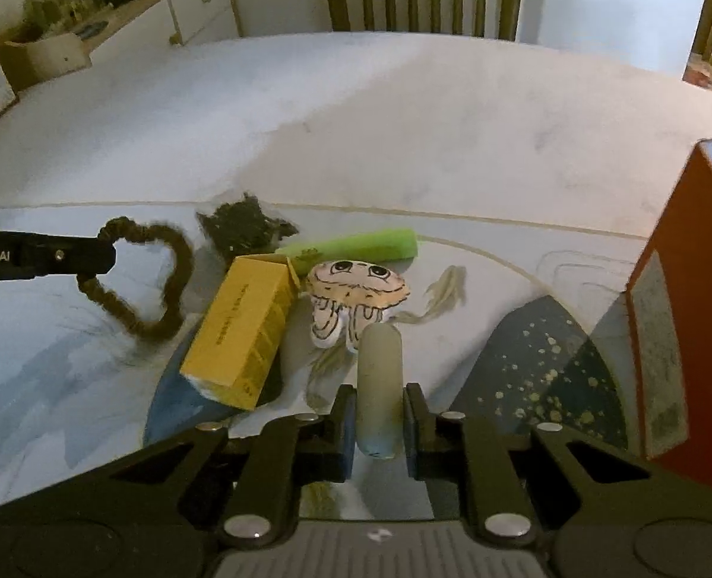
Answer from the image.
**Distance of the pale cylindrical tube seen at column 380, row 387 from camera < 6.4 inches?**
yes

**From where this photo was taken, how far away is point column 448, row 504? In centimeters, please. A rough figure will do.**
17 centimeters

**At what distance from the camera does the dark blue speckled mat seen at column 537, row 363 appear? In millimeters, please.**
203 millimeters

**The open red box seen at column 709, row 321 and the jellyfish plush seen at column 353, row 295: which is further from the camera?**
the jellyfish plush

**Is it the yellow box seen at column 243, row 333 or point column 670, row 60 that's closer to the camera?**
the yellow box seen at column 243, row 333

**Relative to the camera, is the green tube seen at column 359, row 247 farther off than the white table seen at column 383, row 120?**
no

